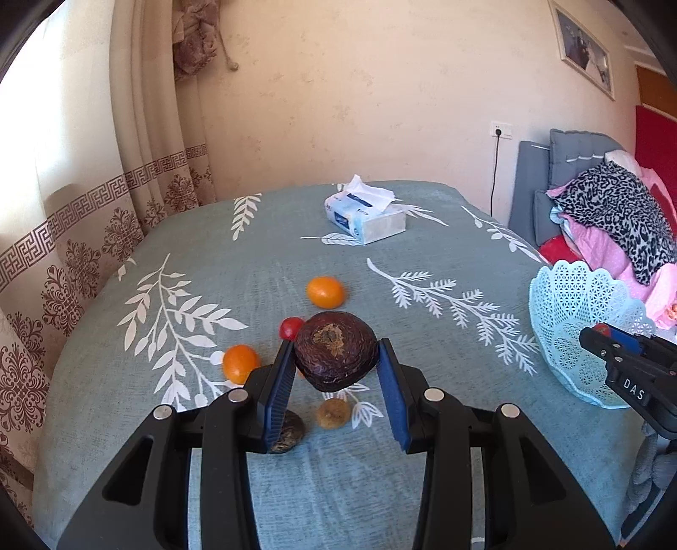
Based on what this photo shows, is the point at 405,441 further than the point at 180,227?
No

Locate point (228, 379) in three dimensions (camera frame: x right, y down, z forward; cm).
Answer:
(-10.7, 10.0, 23.1)

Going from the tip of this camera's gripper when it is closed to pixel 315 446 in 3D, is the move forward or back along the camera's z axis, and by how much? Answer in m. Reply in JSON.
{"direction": "forward", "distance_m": 0.049}

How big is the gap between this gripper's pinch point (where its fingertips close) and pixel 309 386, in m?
0.12

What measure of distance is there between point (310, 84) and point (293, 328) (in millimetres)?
1104

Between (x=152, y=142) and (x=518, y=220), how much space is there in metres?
1.88

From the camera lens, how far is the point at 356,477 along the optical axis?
154 millimetres

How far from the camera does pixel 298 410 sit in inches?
8.14

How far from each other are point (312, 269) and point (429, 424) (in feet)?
1.04

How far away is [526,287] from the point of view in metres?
0.30

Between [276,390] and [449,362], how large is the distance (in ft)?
0.69

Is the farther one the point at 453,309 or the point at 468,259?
the point at 468,259

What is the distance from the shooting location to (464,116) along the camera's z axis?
104.1 cm

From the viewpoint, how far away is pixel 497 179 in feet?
4.12

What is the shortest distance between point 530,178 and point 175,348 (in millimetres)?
1766

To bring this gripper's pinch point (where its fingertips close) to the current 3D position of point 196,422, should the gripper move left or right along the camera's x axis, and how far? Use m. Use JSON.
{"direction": "left", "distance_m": 0.044}

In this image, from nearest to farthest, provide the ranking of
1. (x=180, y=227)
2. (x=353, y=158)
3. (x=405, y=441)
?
(x=405, y=441)
(x=180, y=227)
(x=353, y=158)

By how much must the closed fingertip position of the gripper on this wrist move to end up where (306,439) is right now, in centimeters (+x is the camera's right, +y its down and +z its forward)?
(-2.3, 9.7, 5.4)

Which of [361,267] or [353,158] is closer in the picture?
[361,267]

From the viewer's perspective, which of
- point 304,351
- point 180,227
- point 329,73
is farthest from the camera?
point 329,73

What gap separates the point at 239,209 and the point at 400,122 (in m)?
0.93

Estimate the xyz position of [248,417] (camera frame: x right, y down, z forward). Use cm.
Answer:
(-2.7, 4.2, 6.8)

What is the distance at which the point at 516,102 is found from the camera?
0.98 metres

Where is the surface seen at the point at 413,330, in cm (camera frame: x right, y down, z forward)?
(8.5, 5.6, 27.3)

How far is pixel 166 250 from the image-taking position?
44.7 cm

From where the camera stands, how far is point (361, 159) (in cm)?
112.9

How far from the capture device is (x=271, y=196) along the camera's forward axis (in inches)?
22.07
